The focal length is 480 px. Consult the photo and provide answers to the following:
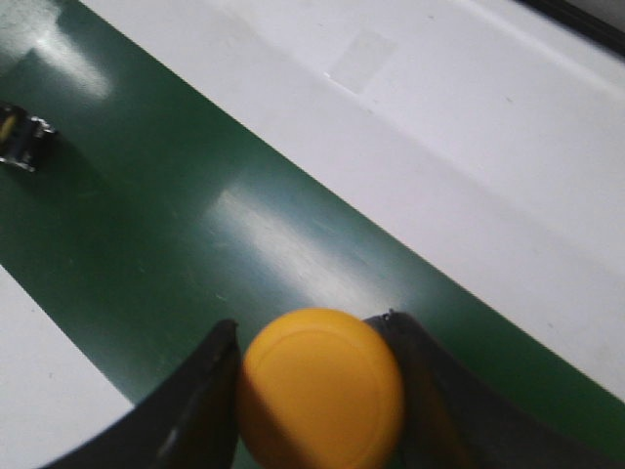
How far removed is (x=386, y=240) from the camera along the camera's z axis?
9.47 inches

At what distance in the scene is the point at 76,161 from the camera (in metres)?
0.285

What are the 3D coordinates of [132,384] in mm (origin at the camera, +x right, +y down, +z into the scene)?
(-90, 82, 246)

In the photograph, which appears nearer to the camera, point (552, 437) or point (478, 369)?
point (552, 437)

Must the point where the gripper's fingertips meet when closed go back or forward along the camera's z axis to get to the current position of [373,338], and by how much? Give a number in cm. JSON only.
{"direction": "back", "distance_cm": 1.9}

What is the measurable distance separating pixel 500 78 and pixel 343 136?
112 mm

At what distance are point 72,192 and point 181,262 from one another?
81mm

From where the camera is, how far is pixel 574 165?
304 millimetres

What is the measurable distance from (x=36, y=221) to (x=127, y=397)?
11.6 centimetres

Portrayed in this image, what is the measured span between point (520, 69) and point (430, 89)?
0.195 feet

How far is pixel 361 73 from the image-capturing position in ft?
1.132

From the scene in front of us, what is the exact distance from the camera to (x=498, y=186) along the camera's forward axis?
309mm

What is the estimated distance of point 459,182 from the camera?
0.314 metres

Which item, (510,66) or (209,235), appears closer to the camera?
(209,235)

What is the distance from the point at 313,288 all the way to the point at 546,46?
23.4 cm

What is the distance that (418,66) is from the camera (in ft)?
1.112

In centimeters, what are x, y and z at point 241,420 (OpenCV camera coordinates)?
(-1.3, 3.9, 9.5)

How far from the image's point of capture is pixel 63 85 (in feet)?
0.986

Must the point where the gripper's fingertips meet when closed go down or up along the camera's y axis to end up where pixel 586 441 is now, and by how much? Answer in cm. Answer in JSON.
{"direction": "down", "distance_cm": 6.0}

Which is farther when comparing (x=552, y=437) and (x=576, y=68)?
(x=576, y=68)

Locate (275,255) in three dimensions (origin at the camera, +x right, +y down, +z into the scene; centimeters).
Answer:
(-1.8, 1.7, 25.0)

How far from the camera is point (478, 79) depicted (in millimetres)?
329

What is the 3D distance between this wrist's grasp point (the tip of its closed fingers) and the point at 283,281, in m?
0.130

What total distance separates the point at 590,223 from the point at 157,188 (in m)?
0.257

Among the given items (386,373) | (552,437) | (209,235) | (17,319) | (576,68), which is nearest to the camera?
(552,437)

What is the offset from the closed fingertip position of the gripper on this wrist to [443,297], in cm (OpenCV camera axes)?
(6.1, 0.3, 11.2)

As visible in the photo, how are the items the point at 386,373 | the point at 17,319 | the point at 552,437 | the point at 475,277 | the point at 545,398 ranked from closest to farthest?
the point at 552,437
the point at 386,373
the point at 545,398
the point at 475,277
the point at 17,319
